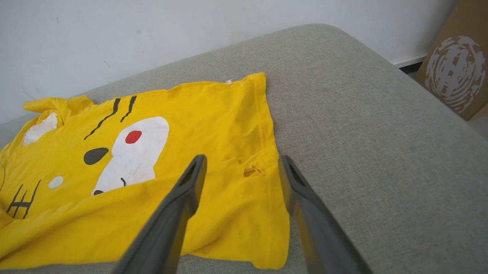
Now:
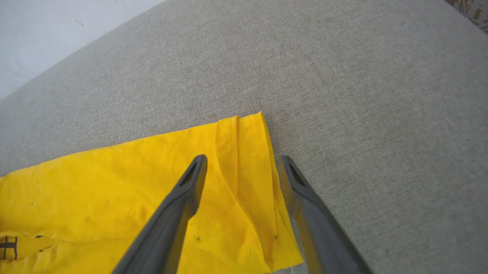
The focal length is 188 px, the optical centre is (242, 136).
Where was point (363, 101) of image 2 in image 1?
[355, 154]
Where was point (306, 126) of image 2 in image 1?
[309, 172]
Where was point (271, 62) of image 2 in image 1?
[279, 118]
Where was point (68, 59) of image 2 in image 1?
[92, 93]
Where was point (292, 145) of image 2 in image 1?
hidden
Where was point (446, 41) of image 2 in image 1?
[418, 113]
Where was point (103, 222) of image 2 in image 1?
[112, 250]
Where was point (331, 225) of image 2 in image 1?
on the gripper
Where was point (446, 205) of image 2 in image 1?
[430, 248]
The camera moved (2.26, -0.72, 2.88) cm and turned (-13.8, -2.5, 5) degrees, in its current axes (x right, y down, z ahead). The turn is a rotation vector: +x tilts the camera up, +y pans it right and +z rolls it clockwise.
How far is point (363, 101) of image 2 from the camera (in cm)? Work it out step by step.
In image 1: (355, 154)
Lens distortion: small
Without the rotation = (355, 154) rotated by (13.8, 2.5, -5) degrees = (367, 98)
Disparity in x = 367 - 363 = 4 px, too small to triangulate
Estimated depth ≈ 15.9 cm
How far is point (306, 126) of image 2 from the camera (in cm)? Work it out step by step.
In image 1: (309, 172)
Lens distortion: small
Without the rotation = (309, 172) rotated by (13.8, 2.5, -5) degrees = (318, 120)
Disparity in x = 318 - 306 = 12 px
Pixels from centre = 318 - 242 = 76 px
Depth = (focal length * move right - pixels from centre * move ahead) / disparity = (188 * 2.26 - 76 * 2.88) / 12 = (424.88 - 218.88) / 12 = 206 / 12 = 17.2 cm
